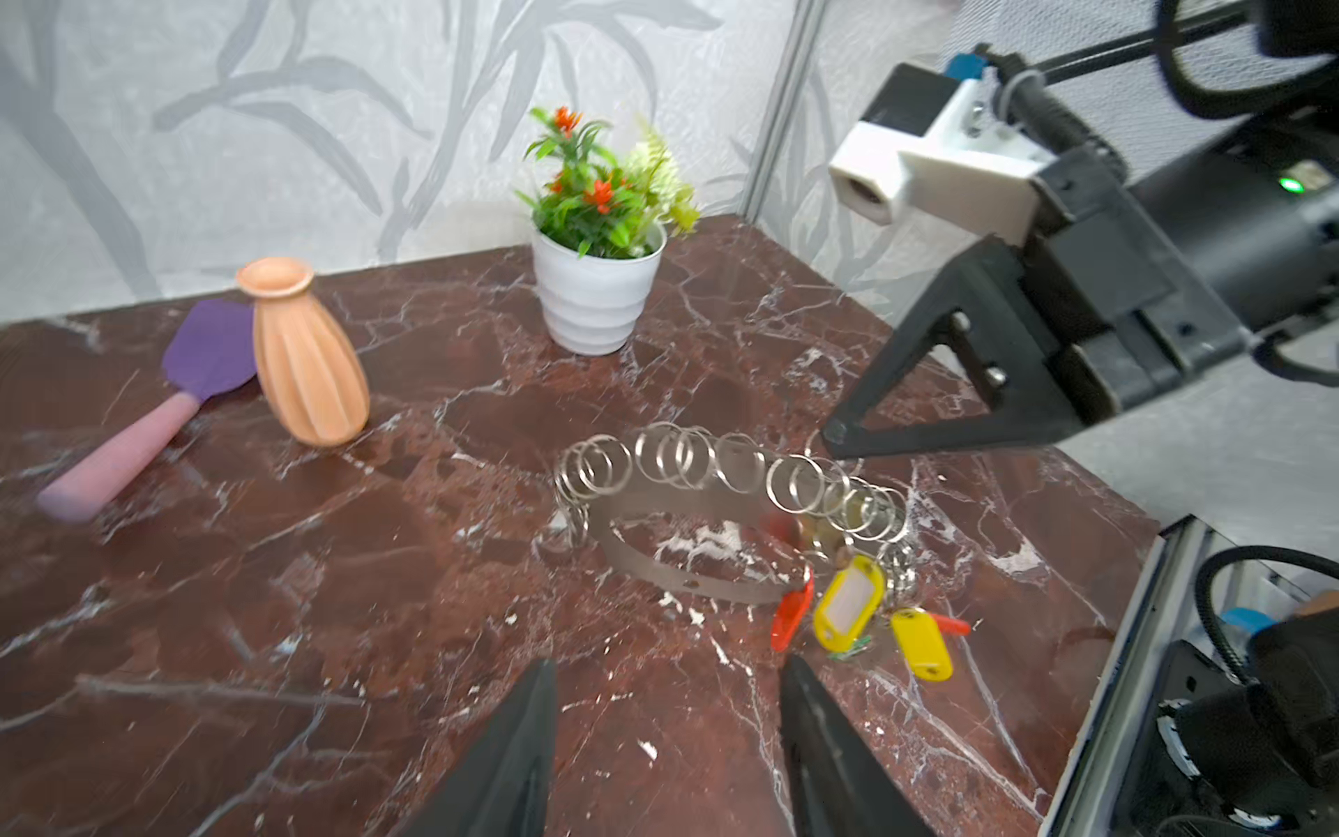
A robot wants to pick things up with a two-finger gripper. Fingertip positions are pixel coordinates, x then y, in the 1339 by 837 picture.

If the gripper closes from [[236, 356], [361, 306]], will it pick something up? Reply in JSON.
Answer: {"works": true}

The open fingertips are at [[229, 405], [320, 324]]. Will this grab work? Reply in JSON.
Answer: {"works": false, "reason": "finger_hits_object"}

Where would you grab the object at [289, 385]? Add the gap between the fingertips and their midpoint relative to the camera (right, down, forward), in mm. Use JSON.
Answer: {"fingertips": [[236, 336], [347, 314]], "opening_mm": 60, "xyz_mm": [-243, -56, 306]}

